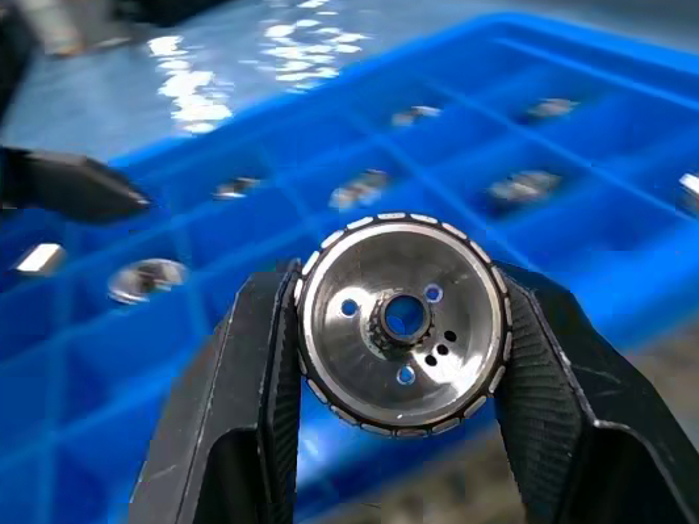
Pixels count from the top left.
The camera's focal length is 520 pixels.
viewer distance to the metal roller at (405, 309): 0.086 metres.
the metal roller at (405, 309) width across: 0.033 metres.
